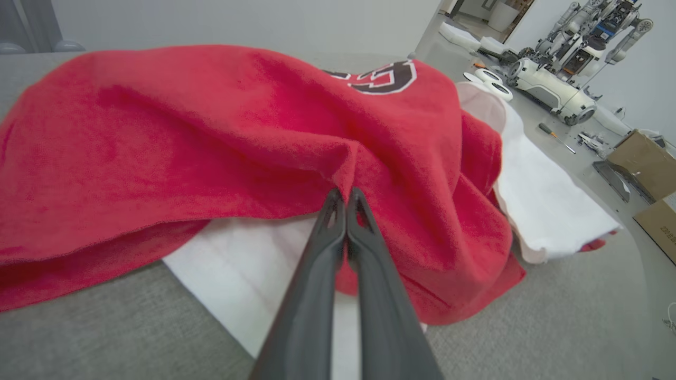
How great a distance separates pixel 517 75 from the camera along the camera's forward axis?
200.9cm

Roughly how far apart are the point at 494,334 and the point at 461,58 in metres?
2.76

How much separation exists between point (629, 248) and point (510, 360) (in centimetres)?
29.2

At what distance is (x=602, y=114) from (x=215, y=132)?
3337mm

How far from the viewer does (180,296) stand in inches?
4.04

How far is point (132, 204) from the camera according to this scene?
0.349 ft

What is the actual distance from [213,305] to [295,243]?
0.151 feet

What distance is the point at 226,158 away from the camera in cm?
12.6

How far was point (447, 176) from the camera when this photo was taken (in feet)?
0.41

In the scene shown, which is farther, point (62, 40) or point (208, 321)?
point (62, 40)

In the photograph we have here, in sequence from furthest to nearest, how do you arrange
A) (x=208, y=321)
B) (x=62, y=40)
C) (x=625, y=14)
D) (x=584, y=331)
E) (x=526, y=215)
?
1. (x=625, y=14)
2. (x=62, y=40)
3. (x=584, y=331)
4. (x=526, y=215)
5. (x=208, y=321)

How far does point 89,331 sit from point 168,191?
5.8 centimetres

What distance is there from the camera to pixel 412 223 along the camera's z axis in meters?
0.12

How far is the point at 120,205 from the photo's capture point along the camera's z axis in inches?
4.12

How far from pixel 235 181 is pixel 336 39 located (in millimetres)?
683

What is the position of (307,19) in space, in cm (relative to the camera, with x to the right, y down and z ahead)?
(-7.8, -37.7, 60.0)

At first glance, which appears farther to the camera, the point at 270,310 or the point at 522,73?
the point at 522,73

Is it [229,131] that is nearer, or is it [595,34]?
[229,131]

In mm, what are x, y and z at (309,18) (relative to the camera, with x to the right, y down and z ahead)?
(-73, -380, 601)

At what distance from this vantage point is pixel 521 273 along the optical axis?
179mm

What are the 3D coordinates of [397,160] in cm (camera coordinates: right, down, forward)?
(2.5, -0.9, 11.4)

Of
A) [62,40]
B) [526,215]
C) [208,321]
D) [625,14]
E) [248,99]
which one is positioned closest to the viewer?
[208,321]

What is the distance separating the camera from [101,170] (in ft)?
0.36
